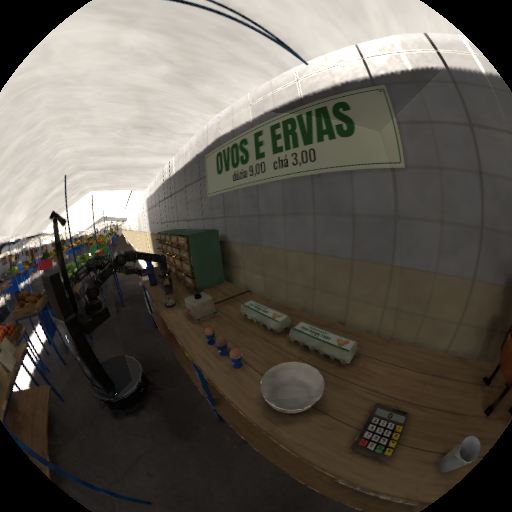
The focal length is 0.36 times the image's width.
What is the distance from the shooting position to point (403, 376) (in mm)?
414

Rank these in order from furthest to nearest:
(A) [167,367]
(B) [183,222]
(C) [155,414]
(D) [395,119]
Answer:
(B) [183,222], (A) [167,367], (C) [155,414], (D) [395,119]

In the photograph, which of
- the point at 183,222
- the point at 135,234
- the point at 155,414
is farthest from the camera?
the point at 135,234

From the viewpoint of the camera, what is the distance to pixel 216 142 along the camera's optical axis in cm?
131.8

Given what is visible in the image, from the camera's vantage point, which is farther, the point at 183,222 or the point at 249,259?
the point at 183,222

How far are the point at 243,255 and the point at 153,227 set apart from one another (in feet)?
10.82

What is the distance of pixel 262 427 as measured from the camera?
0.37 m

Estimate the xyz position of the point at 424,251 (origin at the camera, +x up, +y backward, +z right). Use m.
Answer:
(0.018, -0.504, 0.662)

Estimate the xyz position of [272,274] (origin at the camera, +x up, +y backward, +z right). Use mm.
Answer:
(-120, -1181, 107)

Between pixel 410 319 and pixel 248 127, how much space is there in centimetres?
143.9

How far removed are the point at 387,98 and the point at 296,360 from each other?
115.9 cm

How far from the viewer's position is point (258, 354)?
0.69 metres

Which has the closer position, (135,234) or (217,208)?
(217,208)

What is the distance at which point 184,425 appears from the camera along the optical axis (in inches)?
35.24

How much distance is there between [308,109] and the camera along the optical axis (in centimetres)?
69.7

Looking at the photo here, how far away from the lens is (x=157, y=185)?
9.534 feet

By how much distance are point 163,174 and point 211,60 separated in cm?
235.4

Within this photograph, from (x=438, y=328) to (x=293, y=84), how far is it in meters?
1.43

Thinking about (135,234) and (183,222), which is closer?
(183,222)

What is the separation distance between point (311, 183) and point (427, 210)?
55.7cm

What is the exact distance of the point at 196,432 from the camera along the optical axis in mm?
849

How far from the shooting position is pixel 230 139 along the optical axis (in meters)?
1.18

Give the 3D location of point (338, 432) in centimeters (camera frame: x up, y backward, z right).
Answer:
(-49.6, -30.5, 23.2)
